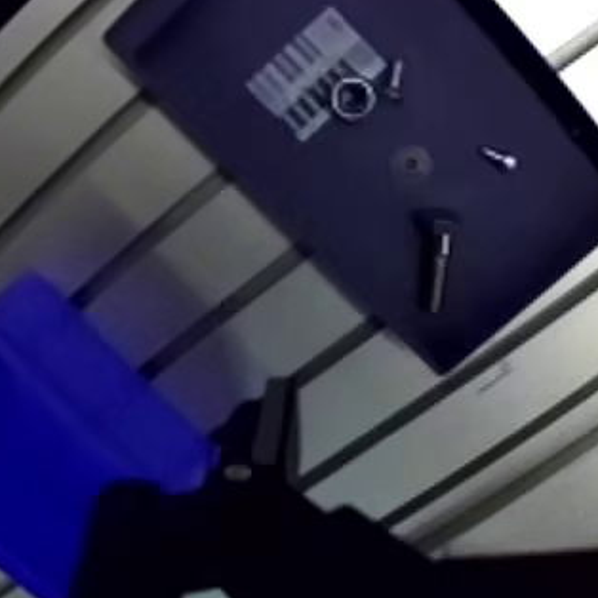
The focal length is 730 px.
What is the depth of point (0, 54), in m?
0.30
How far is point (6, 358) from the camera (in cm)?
27.4
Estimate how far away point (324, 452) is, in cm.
37.8
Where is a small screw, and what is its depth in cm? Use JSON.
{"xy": [503, 160], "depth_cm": 31.1}
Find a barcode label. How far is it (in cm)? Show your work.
Position in the image: (326, 54)
Opposite edges: (274, 115), (359, 35)
Size in the image = √((359 - 274)² + (115 - 35)²) = 117 px
Physical size ≈ 5.0 cm
Depth = focal length · physical size / size in the image = 730 · 5.0 / 117 = 31.2 cm
